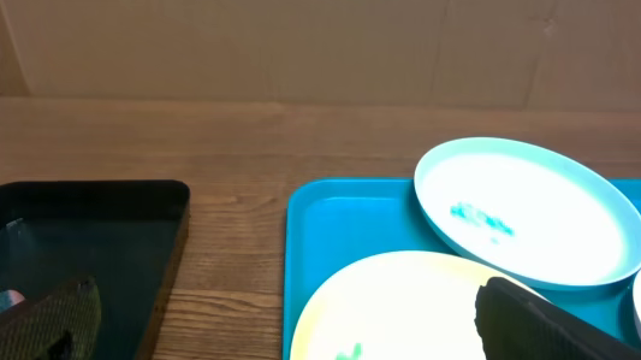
(1) By how much, and which way, is the white plate @ (x=527, y=213) off to the side of the gripper (cm)?
Solution: right by 21.9 cm
(2) By how much, and which way, is the tray @ (x=354, y=217) off to the side of the gripper (cm)?
Solution: right by 6.1 cm
(3) If we only count the gripper's forward direction, how far is the tray @ (x=354, y=217) from the fingertips (cm)?
Solution: 23.5 cm
